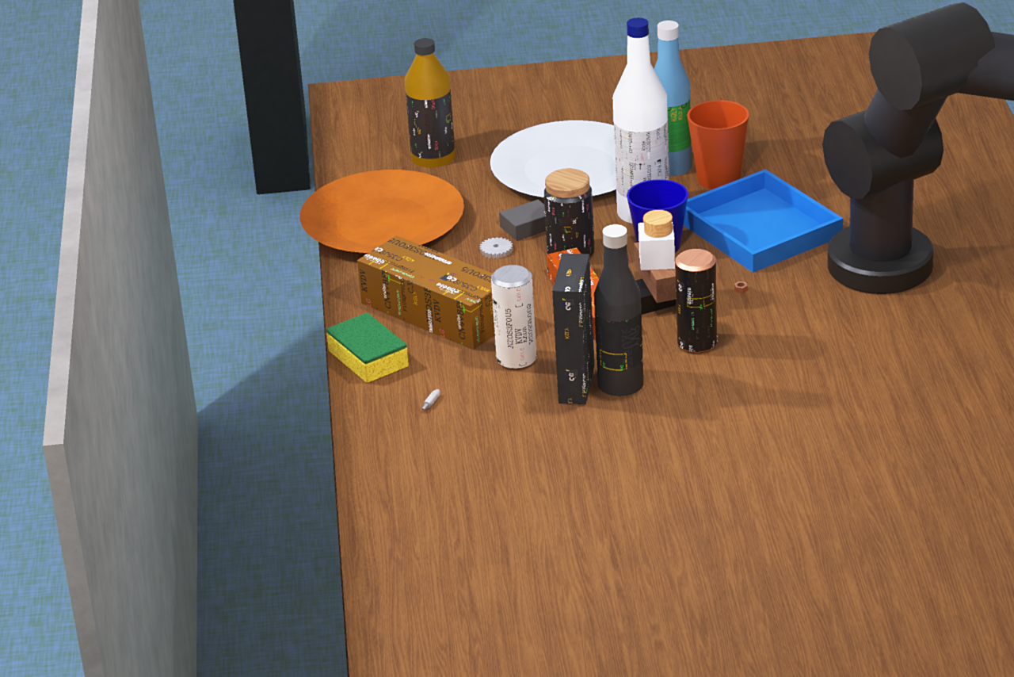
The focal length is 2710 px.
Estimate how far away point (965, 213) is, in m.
3.852
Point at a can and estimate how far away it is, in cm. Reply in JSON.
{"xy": [696, 300], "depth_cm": 353.9}
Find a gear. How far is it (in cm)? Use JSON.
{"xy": [496, 248], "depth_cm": 382.7}
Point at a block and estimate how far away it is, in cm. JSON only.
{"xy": [656, 251], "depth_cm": 363.5}
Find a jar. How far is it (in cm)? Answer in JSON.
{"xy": [569, 212], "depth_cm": 374.4}
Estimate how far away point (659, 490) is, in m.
3.336
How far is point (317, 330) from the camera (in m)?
4.857
